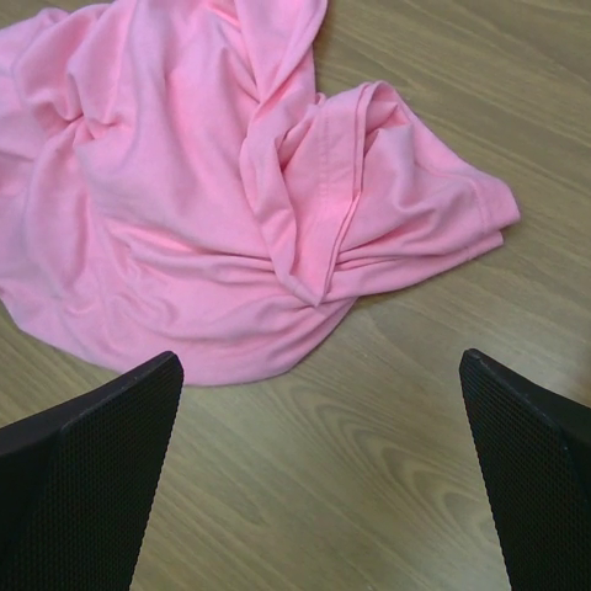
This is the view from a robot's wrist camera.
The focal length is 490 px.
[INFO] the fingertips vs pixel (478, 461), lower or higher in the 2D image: higher
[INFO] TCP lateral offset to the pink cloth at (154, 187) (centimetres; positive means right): -10.8
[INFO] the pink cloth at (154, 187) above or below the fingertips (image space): above
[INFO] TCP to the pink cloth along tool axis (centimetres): 16.9
